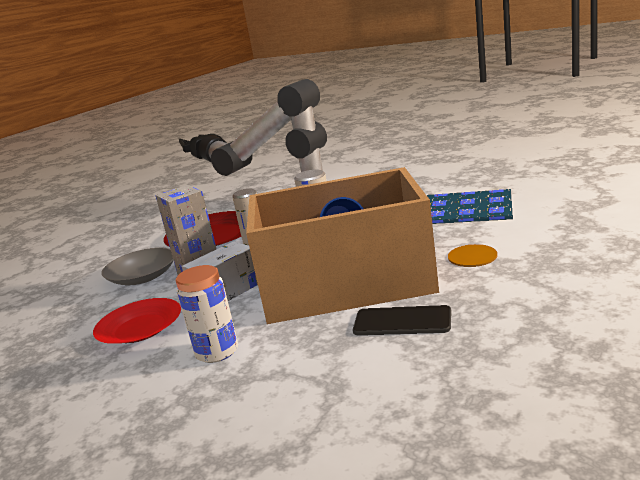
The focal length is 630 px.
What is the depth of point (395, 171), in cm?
118.0
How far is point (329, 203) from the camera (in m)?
1.075
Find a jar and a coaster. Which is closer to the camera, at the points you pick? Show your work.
Jar: at (206, 313), depth ≈ 94.4 cm
Coaster: at (472, 255), depth ≈ 117.2 cm
Comparison: 94.4 < 117.2
Answer: jar
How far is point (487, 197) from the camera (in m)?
1.420
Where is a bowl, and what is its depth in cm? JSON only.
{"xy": [138, 266], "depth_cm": 138.8}
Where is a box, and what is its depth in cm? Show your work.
Location: (186, 224)
Edge pixels: (177, 188), (196, 258)
Apparent size = √((196 − 177)² + (258 − 188)²) = 73 px
Real size ≈ 13.8 cm
Distance = focal length × real size / apparent size = 630 × 13.8 / 73 = 119.1 cm
